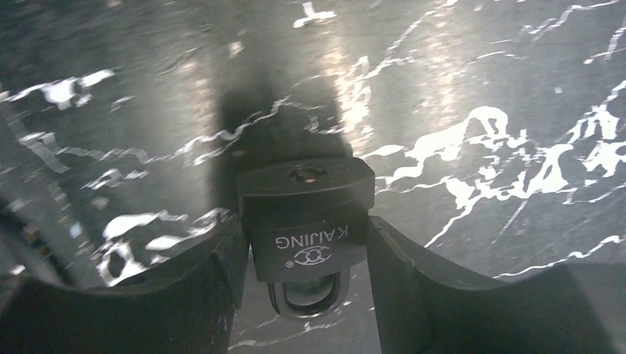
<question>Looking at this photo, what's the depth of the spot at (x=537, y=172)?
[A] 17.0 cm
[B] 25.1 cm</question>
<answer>A</answer>
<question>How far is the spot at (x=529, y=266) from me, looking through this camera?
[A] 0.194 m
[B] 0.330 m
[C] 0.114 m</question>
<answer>A</answer>
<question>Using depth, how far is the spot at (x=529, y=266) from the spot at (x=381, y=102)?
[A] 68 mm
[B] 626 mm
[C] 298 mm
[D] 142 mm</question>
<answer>D</answer>
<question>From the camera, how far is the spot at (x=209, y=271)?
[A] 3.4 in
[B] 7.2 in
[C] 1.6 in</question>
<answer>A</answer>
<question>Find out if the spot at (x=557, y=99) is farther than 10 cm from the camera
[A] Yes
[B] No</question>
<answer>A</answer>
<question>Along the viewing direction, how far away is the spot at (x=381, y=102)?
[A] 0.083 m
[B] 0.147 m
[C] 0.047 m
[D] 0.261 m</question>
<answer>B</answer>
